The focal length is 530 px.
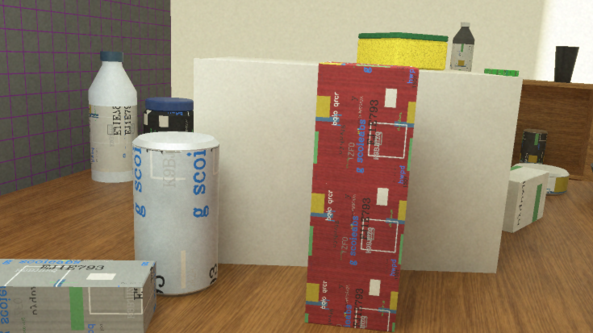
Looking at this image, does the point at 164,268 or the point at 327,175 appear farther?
the point at 164,268

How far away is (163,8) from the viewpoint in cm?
104.3

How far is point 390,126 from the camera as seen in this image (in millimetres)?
348

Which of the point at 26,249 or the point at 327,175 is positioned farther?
the point at 26,249

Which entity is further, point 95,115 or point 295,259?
point 95,115

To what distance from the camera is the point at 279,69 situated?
0.453 metres

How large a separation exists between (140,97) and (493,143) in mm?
712

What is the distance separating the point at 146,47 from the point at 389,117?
2.485 feet

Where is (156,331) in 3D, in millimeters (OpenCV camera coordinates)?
(-96, 114, 369)

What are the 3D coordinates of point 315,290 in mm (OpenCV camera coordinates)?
(14, 89, 380)

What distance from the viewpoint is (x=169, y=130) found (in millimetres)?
765

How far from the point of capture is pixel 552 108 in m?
1.716

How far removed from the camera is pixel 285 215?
480 millimetres

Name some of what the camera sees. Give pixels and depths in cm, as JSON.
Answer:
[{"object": "can", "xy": [177, 209], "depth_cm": 40.1}, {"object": "box", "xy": [359, 193], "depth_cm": 36.1}, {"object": "bottle", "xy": [112, 121], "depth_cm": 73.8}]

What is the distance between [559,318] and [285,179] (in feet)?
0.823

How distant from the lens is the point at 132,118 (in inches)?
29.82

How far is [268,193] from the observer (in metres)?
0.476

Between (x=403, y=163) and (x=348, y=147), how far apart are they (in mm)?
38
